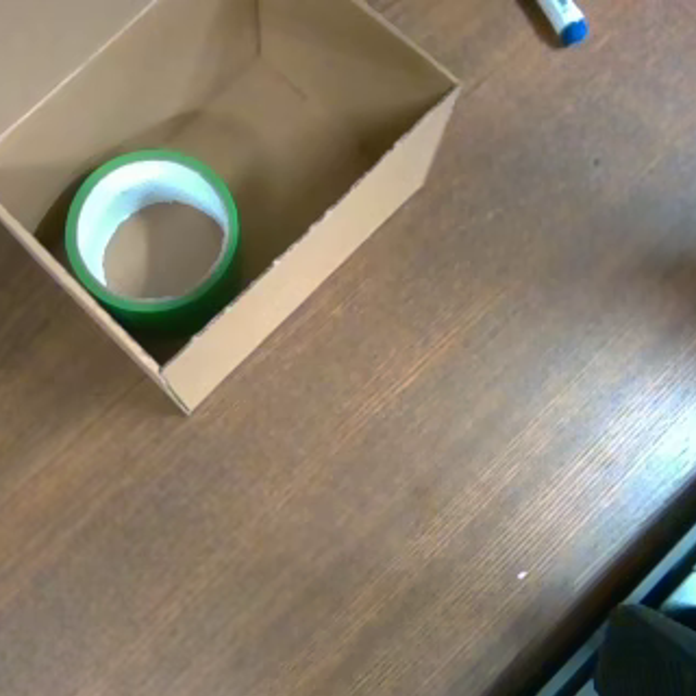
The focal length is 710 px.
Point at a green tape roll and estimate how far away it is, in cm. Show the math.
Location: (148, 177)
Endpoints: (152, 151), (152, 329)
Size in the image = 329 - 151 = 178 px
Actual size ≈ 9.3 cm
Depth = focal length × actual size / size in the image = 710 × 9.3 / 178 = 37.1 cm
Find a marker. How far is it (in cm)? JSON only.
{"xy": [570, 35], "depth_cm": 42.3}
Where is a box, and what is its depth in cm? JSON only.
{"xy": [286, 88], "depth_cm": 43.1}
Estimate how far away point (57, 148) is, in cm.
36.3
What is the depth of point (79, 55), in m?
0.33
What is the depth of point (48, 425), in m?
0.40
